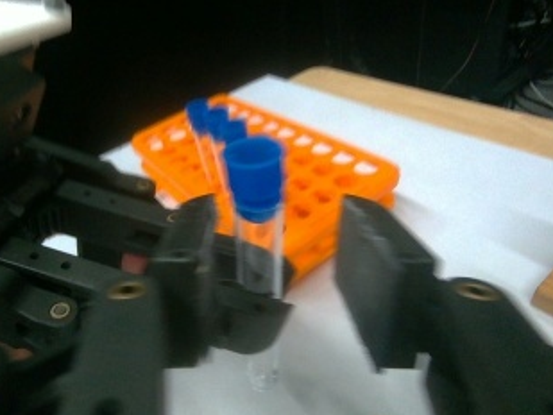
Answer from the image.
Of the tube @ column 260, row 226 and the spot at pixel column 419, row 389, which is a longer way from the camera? The spot at pixel column 419, row 389
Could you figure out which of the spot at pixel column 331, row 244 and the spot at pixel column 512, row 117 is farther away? The spot at pixel column 512, row 117
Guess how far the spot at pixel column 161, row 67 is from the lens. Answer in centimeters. 107.6 cm
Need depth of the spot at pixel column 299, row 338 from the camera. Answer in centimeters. 24.4 cm
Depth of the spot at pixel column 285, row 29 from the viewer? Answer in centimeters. 142.3 cm
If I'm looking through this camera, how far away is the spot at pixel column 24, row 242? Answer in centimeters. 11.5 cm
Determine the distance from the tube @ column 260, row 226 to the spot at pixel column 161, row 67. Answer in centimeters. 109.8 cm
